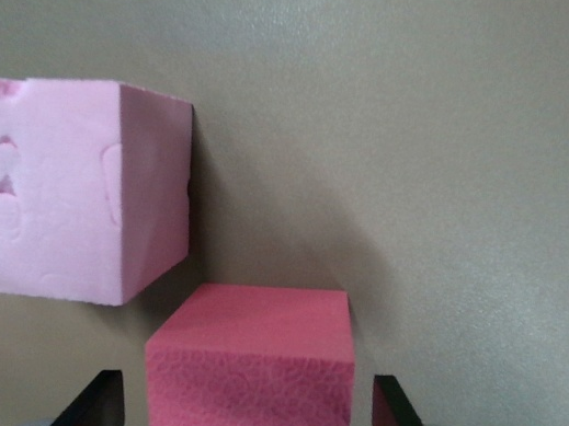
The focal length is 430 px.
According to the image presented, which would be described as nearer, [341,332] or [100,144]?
[100,144]

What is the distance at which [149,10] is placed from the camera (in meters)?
0.17

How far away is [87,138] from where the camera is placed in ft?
0.37

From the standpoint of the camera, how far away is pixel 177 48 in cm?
16.6

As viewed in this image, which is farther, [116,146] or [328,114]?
[328,114]

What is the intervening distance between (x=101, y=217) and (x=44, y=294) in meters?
0.03

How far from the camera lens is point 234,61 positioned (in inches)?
6.48

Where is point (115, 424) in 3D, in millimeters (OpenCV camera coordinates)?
(-58, 72, 139)

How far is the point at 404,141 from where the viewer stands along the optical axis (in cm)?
16.1

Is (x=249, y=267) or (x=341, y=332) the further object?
(x=249, y=267)

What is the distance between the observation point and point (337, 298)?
0.535 ft

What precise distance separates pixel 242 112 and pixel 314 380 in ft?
0.34

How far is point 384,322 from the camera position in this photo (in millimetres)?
171

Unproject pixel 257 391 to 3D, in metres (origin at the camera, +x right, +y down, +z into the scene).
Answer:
(-0.008, 0.050, 0.116)

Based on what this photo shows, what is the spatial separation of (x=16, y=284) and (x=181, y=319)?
0.05m

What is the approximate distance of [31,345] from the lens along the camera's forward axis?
190mm

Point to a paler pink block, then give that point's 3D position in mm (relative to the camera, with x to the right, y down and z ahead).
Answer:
(54, 203), at (-64, -3, 116)

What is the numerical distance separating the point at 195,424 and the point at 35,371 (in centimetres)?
11.7

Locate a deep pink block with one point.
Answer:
[251,389]
